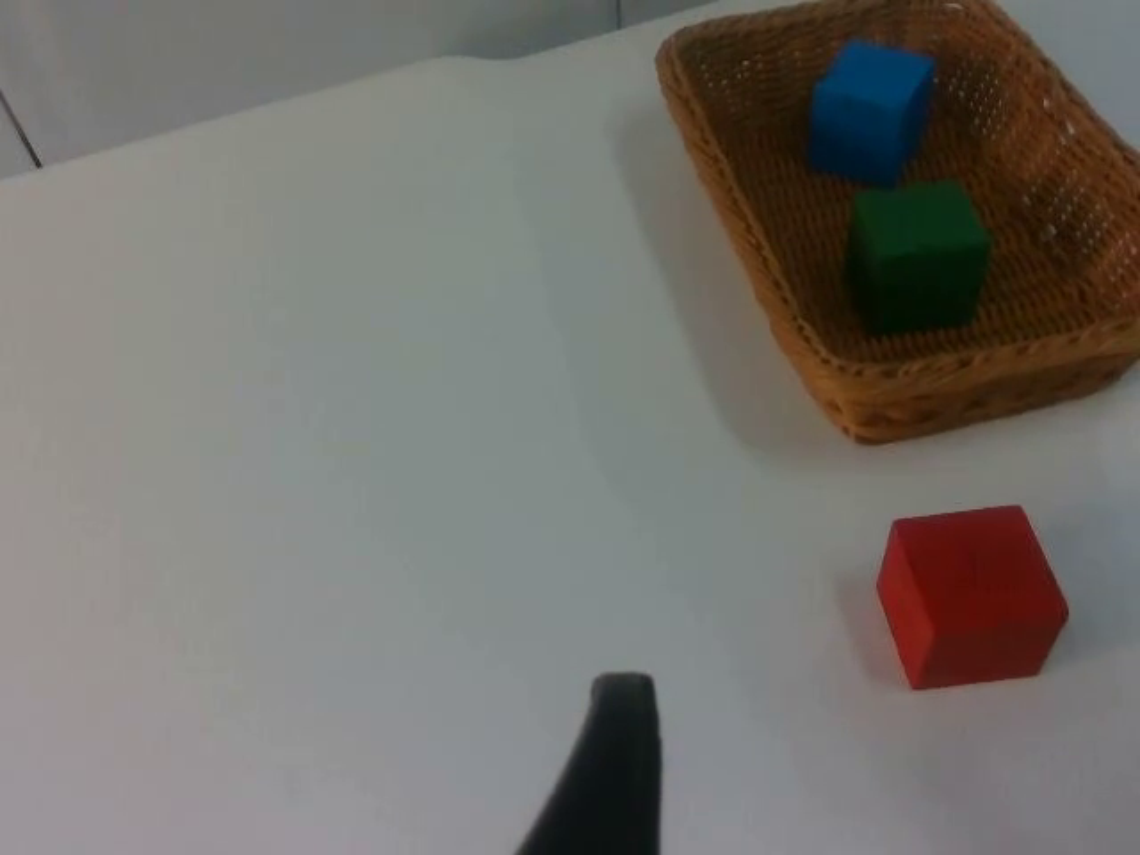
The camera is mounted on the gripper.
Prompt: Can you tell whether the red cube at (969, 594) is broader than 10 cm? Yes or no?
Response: no

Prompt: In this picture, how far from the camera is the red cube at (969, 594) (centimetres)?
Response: Looks like 39.6 cm.

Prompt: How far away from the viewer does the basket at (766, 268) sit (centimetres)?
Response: Approximately 49.0 cm.

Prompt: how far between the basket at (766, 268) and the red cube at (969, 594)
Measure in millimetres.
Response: 173 mm or so.

